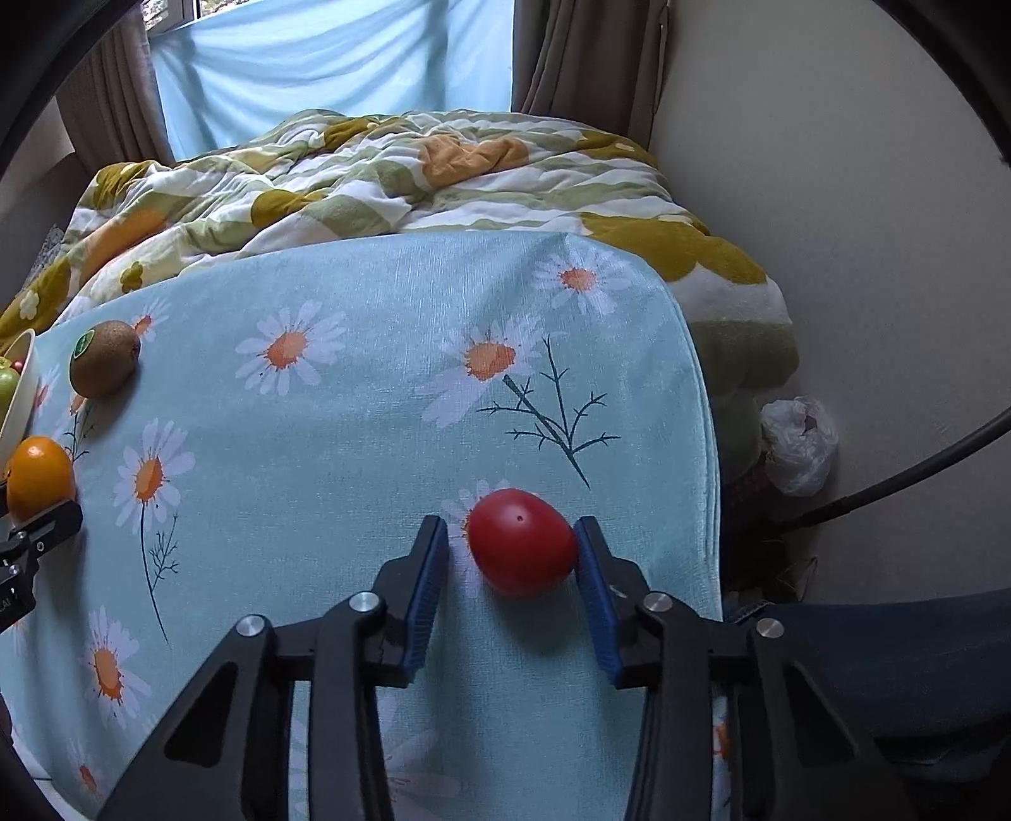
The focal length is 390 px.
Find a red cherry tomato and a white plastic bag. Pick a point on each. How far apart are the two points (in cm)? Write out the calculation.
Red cherry tomato: at (524, 541), depth ≈ 10.6 cm
White plastic bag: at (797, 452), depth ≈ 46.7 cm
Gap in the image plane ≈ 43.7 cm
Depth gap = 46.7 − 10.6 = 36.1 cm
Distance = √(gap in the image plane² + depth gap²) = √(43.7² + 36.1²) = 56.7 cm
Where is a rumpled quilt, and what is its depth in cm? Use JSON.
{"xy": [392, 170], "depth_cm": 51.5}
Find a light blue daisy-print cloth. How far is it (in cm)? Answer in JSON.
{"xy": [354, 442], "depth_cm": 14.4}
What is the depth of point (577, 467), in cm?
14.5
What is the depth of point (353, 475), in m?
0.138
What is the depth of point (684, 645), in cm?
6.3
